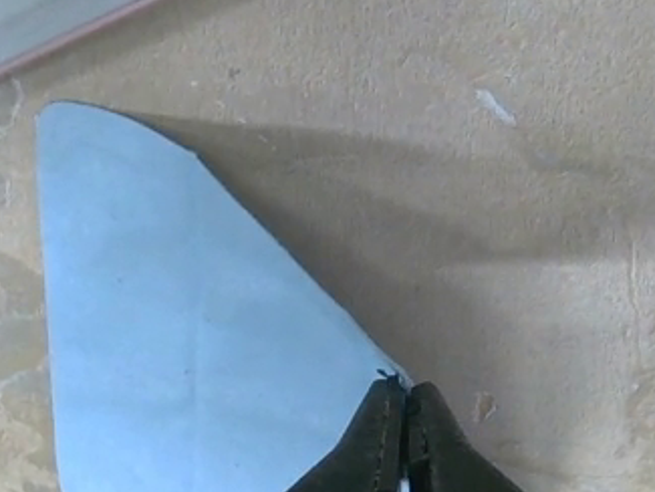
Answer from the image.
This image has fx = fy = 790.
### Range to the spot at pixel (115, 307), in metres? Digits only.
0.206

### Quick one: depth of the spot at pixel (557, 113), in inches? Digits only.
5.9

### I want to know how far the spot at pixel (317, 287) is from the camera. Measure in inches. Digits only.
7.3

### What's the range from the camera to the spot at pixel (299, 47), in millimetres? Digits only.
161

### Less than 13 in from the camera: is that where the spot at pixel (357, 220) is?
yes

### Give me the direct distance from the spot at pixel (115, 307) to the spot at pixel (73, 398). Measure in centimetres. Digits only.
3.8

